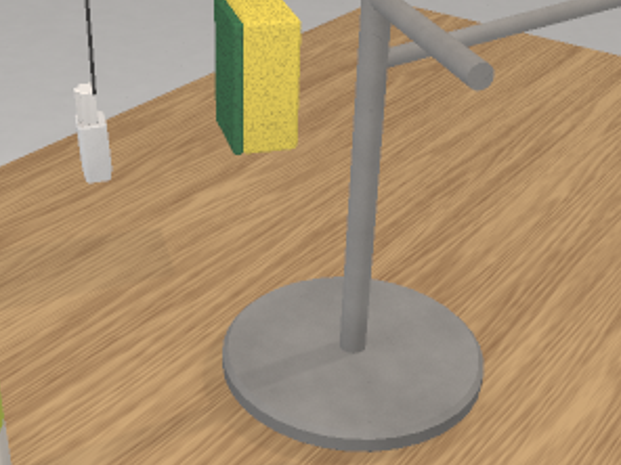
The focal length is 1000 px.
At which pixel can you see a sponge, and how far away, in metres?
(257,72), 0.592 metres

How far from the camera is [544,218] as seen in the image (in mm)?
713

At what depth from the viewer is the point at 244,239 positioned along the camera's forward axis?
67.4cm

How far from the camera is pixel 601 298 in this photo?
62.9cm

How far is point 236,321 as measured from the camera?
22.43 inches

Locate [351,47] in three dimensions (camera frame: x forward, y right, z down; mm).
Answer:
(997, 40, -185)

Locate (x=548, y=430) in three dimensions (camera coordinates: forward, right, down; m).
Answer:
(0.523, 0.122, 0.102)

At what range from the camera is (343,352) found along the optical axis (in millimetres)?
549

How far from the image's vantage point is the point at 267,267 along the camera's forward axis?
64.6 cm

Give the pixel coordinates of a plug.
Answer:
(91, 137)

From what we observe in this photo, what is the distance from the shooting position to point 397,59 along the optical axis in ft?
1.535

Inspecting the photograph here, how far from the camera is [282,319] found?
573 millimetres
